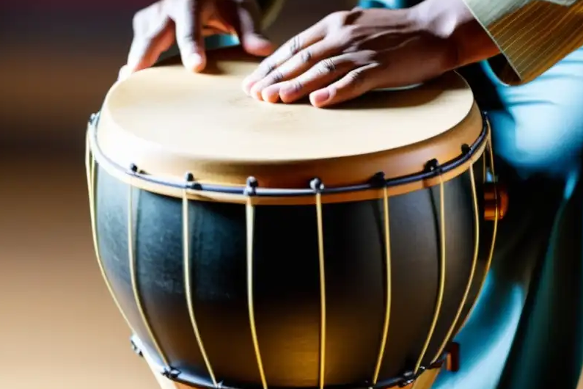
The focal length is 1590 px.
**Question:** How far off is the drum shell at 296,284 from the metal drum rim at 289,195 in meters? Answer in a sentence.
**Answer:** I get 0.08 m.

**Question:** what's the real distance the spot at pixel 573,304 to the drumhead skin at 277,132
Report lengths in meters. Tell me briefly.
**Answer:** Close to 0.34 m.

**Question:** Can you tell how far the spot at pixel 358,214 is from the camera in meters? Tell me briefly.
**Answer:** 1.27 m.

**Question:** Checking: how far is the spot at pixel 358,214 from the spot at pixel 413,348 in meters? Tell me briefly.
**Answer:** Close to 0.16 m.

